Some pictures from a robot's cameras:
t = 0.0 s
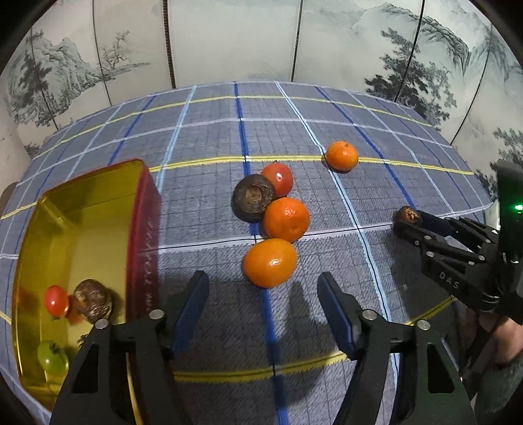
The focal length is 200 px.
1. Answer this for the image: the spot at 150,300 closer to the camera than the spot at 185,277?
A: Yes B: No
A
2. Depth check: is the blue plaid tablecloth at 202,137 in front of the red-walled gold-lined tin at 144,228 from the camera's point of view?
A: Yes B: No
B
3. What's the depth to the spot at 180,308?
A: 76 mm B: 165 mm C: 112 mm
A
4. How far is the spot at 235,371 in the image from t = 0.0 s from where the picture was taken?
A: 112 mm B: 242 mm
A
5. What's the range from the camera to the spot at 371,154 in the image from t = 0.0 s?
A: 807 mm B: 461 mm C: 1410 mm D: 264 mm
D
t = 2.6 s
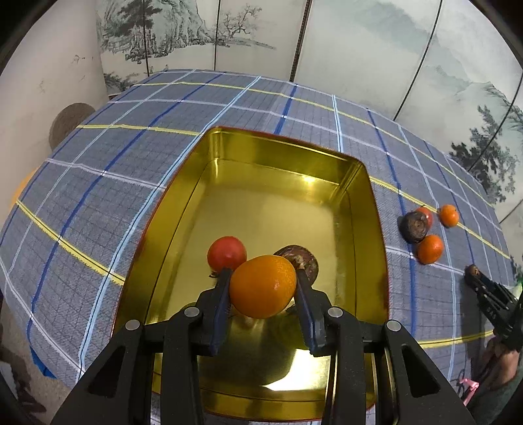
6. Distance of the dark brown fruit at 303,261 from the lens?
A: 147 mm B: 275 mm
A
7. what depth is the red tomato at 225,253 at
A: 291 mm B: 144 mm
B
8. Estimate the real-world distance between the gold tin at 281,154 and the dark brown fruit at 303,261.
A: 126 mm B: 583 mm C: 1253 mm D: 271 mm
A
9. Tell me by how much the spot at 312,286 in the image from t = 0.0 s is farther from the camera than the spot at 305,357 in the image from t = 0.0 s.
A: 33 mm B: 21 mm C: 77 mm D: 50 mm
A
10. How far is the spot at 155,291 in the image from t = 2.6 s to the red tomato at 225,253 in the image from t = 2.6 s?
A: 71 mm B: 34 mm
A
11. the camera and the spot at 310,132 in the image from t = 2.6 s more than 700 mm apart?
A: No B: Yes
A
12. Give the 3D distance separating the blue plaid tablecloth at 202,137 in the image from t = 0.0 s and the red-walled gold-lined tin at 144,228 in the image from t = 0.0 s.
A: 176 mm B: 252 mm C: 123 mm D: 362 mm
A
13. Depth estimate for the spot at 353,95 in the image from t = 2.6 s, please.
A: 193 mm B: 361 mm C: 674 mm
C
